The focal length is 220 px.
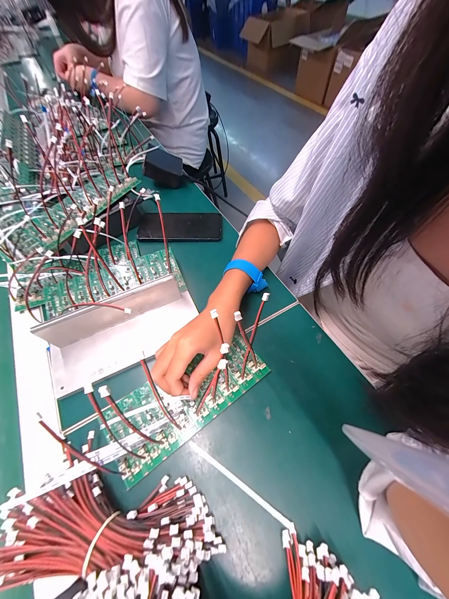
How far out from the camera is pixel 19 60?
963 millimetres

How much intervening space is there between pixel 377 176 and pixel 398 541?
302 mm

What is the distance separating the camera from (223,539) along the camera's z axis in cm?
21.2

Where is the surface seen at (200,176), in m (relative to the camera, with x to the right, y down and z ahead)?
(-0.106, -0.551, 1.006)

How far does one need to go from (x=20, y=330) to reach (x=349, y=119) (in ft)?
1.652

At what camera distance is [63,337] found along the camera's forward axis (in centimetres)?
29.0

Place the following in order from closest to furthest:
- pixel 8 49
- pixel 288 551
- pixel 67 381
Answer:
pixel 288 551 < pixel 67 381 < pixel 8 49

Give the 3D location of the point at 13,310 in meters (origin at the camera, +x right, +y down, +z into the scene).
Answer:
(-0.320, 0.016, 0.340)

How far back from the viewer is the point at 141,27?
58.3 cm

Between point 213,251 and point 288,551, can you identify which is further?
point 213,251

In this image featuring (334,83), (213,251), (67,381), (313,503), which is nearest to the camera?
(313,503)

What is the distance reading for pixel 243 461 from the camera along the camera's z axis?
0.801ft

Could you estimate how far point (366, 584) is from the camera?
191 mm

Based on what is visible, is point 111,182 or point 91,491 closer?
point 91,491

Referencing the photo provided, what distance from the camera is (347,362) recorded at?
0.965ft

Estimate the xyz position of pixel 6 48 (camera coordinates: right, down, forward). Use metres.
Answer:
(-0.921, -1.061, 0.948)

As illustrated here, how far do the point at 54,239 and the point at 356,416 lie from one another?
1.561 feet

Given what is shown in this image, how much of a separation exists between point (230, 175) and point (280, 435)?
1551 millimetres

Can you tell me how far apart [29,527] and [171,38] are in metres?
1.053

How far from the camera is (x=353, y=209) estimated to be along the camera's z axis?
8.60 inches

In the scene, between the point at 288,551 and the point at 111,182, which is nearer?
the point at 288,551

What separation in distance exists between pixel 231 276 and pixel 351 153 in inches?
7.37

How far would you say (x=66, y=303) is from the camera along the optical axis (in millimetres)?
326
